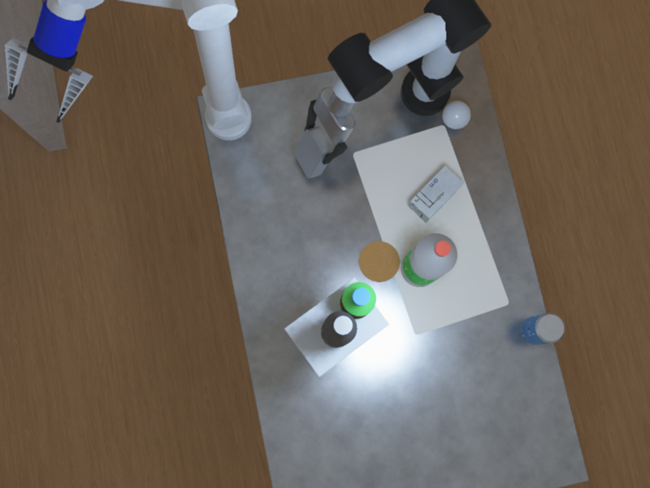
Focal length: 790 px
Work out how far the tray at (313, 151) is from the camera's viewpoint. Measure in cm. ~179 centimetres
Has the ball at (456, 115) got more than 80 centimetres of space between it and the camera? Return a boolean. true
When you look at this picture and think about how far things are from the camera, which would you say is nearer, the spot at pixel (621, 397) or the can at (543, 328)? the can at (543, 328)
Tell me: the spot at pixel (487, 474) or the spot at pixel (171, 285), which is nearer the camera? the spot at pixel (487, 474)
What's the depth of the box at (435, 193) in this frame in cm? ~183 centimetres
what is distance of the spot at pixel (407, 279) to the camera
Measure in cm. ~182 centimetres
So how far away from us is the spot at pixel (421, 113) in this picture in cm? ~190 centimetres
